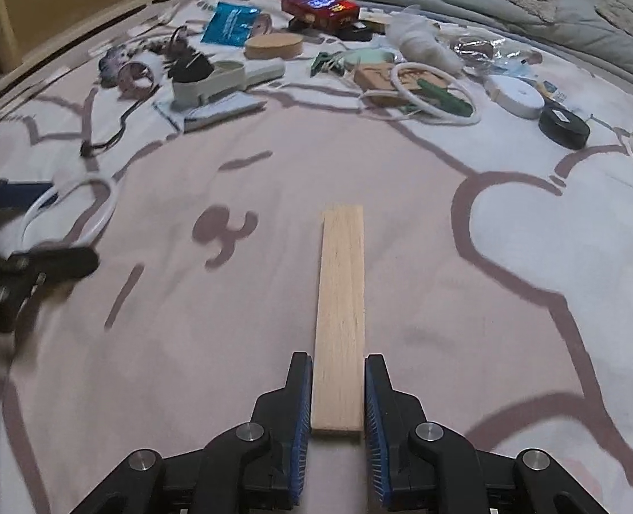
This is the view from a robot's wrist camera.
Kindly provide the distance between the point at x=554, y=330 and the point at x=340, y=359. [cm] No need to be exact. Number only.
10
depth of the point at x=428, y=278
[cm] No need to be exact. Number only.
15
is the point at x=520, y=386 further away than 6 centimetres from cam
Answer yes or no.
yes
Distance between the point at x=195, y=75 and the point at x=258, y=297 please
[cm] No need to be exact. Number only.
20
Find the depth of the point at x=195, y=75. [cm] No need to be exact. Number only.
24
